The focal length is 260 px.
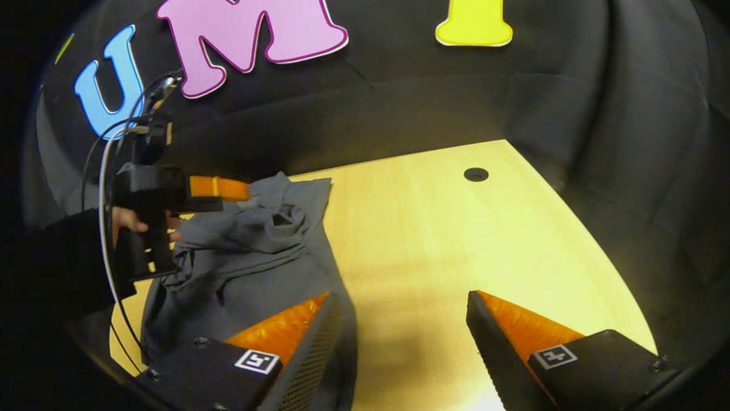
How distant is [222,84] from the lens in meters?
0.410

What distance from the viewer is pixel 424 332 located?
0.974 ft

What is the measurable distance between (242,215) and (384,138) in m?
0.380

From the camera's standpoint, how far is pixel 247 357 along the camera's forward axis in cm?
7.2

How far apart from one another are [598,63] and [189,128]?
100.9 cm

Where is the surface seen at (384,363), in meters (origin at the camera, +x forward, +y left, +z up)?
(0.274, -0.016, -0.233)

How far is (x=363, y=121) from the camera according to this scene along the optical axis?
1.755 ft

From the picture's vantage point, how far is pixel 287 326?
0.358ft

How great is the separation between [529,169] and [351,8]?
1.753 ft

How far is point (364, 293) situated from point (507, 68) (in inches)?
22.08

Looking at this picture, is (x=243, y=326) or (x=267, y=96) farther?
(x=267, y=96)

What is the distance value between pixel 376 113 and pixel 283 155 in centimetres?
25.7

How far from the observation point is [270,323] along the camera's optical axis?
0.110m

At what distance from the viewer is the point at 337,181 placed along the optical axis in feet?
2.092

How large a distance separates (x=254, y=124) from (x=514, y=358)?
60.2cm

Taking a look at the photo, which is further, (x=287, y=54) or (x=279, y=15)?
(x=287, y=54)

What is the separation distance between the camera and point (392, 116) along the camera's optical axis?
1.718ft

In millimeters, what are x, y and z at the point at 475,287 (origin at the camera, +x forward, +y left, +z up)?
(328, -155, -138)

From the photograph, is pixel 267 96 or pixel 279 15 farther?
pixel 267 96

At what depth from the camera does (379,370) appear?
266mm

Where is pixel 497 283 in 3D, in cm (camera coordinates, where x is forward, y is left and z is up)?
(32.2, -18.7, -13.4)
